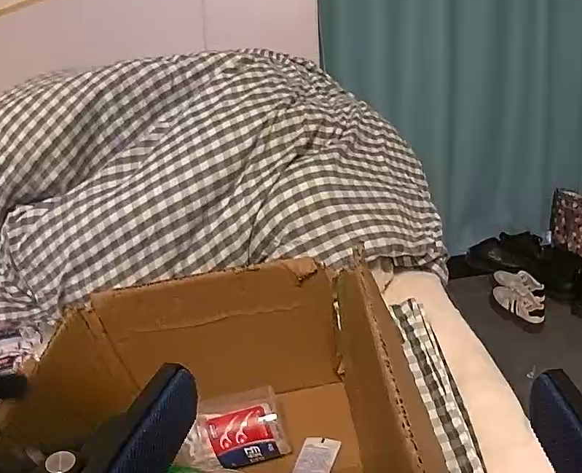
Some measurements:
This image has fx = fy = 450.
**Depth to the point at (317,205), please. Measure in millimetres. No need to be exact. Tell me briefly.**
Somewhere near 524 millimeters.

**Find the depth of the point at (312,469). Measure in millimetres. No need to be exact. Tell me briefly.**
I'd estimate 334 millimeters.

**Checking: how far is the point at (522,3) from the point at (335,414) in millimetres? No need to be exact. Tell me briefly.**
Roughly 1507 millimeters.

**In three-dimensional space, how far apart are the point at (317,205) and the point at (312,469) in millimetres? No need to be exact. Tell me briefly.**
The distance is about 297 millimeters.

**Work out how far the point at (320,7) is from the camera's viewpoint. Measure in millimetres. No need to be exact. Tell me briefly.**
I'd estimate 1240 millimeters.

